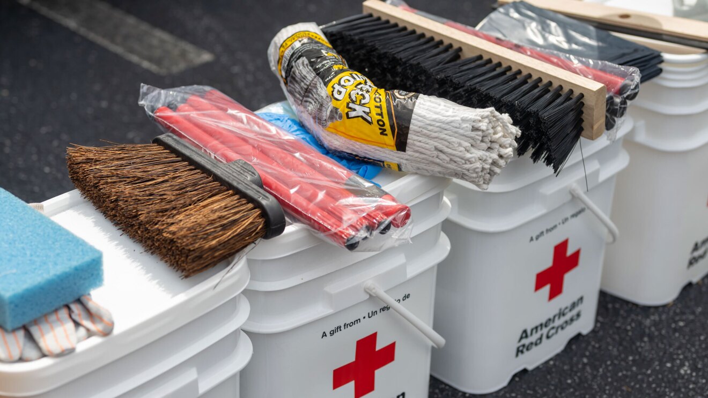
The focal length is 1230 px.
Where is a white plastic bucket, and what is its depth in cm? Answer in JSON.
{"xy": [522, 267], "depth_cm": 167.3}
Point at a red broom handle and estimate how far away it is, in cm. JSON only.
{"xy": [314, 157], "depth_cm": 145.3}
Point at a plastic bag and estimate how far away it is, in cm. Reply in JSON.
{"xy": [284, 167], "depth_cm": 142.6}
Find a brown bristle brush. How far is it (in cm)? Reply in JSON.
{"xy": [177, 199], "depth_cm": 134.1}
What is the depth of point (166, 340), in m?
1.283
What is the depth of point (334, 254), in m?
1.412
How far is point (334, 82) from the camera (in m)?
1.470
